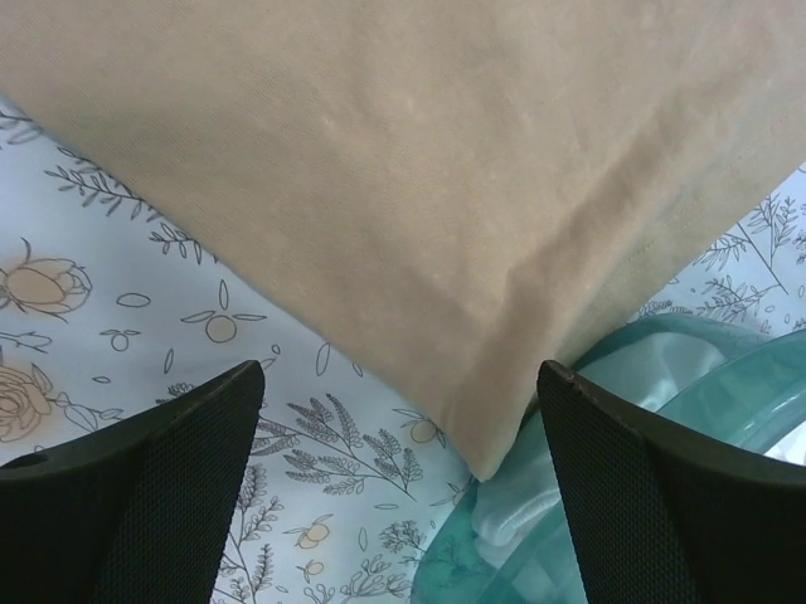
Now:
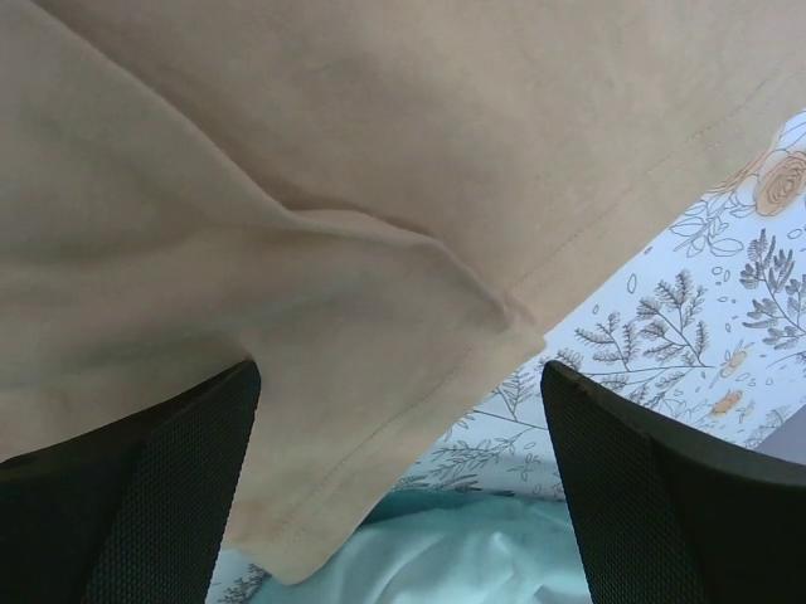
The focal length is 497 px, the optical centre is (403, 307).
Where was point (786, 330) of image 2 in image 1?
out of view
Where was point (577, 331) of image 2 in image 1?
out of view
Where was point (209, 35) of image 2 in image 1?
out of view
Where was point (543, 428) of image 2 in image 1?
[784, 290]
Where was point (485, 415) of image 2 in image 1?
[754, 251]
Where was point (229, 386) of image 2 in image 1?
on the gripper
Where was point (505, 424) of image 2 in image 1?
[763, 271]
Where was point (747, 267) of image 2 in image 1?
out of view
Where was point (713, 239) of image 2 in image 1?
out of view
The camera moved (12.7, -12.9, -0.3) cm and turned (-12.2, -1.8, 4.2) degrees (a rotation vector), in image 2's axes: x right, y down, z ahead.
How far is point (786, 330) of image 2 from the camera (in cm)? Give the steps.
In image 1: out of view, so can't triangulate
Depth ≈ 26.3 cm
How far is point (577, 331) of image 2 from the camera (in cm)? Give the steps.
In image 1: out of view, so can't triangulate
Depth ≈ 20.0 cm
